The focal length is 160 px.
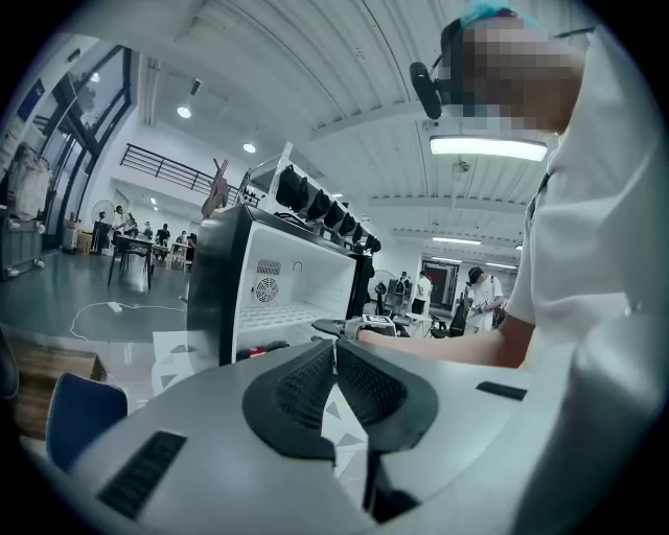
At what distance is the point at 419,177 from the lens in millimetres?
2096

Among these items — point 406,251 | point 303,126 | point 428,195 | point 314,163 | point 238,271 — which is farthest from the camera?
point 406,251

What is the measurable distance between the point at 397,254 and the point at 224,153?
5592mm

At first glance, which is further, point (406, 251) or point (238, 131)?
point (406, 251)

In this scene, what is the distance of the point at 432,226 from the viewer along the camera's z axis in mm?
3602

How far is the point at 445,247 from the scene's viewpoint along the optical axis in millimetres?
3854

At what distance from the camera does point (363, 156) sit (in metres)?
1.966

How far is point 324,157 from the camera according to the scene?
6.516ft

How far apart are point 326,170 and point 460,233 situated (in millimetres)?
3630

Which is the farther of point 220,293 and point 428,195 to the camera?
point 428,195

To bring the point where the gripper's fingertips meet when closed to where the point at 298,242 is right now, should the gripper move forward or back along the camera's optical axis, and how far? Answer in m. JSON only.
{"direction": "forward", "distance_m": 0.210}

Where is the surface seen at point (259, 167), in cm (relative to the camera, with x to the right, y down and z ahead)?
(-59.9, -80.3, 109.9)

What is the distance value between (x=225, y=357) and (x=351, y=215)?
1632 mm

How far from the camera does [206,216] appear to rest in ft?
2.382

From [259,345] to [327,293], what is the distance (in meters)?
0.296

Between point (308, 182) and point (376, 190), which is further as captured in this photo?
point (376, 190)

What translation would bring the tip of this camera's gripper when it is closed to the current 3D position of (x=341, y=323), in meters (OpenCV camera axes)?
(0.010, 0.081, 0.244)

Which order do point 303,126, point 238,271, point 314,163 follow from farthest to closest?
point 314,163 > point 303,126 > point 238,271

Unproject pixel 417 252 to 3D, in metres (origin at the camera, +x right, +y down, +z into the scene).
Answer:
(2.317, -0.376, 4.039)

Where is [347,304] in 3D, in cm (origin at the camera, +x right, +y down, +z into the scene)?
(4.7, 12.8, 51.3)

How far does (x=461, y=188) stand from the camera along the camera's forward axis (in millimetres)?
1986

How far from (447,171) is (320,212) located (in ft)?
6.710

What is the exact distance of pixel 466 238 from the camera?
3363 millimetres

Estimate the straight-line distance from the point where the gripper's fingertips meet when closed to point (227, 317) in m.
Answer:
0.198

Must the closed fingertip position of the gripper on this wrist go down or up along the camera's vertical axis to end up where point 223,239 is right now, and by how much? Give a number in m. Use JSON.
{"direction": "up", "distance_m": 0.098}

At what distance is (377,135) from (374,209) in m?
1.947

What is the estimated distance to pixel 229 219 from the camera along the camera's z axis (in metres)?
0.231
